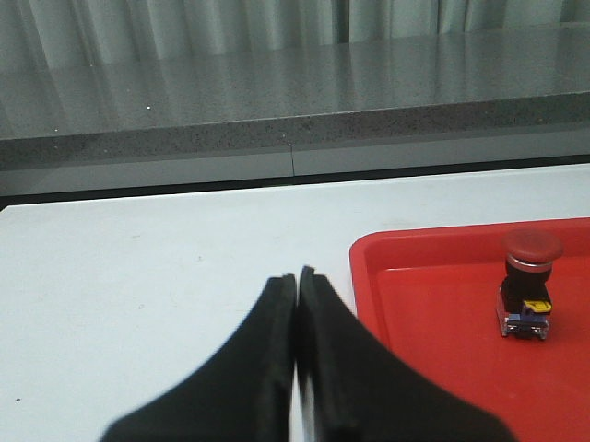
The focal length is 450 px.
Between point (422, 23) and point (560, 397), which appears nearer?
point (560, 397)

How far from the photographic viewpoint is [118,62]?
1150mm

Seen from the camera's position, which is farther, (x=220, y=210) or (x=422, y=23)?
(x=422, y=23)

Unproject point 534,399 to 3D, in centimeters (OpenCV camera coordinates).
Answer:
(15.2, 12.7, 29.1)

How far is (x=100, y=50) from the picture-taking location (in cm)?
112.4

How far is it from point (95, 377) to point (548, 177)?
0.548m

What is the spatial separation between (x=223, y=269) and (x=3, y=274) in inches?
9.52

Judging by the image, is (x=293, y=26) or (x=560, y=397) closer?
(x=560, y=397)

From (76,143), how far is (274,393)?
62.5cm

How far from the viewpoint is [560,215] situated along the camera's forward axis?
0.491m

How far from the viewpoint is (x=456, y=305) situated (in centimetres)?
37.5

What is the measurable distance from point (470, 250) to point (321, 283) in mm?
344

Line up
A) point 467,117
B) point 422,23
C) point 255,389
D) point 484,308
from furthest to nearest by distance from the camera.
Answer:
point 422,23 > point 467,117 > point 484,308 > point 255,389

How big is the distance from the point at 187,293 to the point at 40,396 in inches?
5.51

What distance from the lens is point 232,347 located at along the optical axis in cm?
8.1

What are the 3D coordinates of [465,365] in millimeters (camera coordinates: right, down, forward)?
(119, 116, 320)

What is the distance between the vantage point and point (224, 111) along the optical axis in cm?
63.5

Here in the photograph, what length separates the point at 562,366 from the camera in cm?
31.1

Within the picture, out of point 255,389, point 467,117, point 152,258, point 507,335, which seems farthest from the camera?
point 467,117

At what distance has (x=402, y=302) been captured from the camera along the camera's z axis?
0.383 m

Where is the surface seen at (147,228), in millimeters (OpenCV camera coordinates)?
(-181, 34, 553)

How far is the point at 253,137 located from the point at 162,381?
342 mm

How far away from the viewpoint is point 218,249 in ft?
1.628
